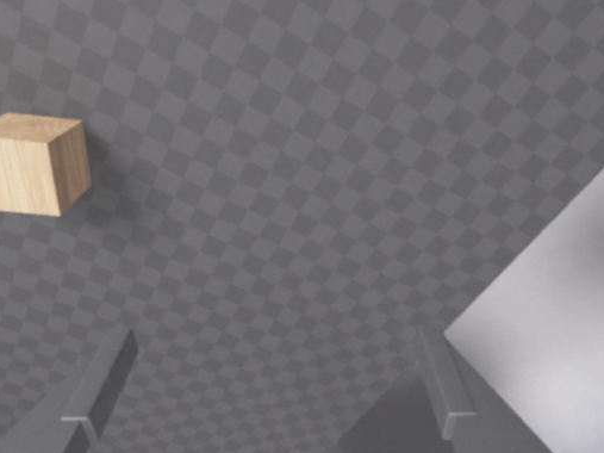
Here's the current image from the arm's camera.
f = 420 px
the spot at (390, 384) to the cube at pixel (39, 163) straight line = 249 mm
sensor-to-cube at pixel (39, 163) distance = 173 mm
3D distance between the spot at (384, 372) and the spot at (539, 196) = 150 mm
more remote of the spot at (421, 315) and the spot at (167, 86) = the spot at (421, 315)
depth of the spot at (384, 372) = 287 mm
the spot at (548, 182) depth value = 220 mm
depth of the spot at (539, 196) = 223 mm
